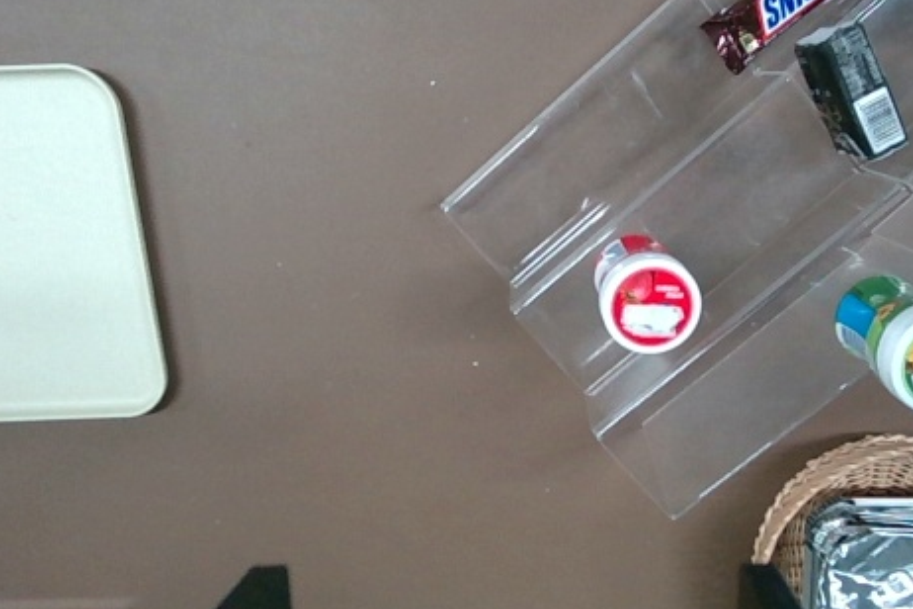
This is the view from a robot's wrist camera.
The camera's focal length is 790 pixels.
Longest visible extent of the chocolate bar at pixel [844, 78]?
7.6 centimetres
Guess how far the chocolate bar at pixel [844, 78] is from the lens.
41.4 centimetres
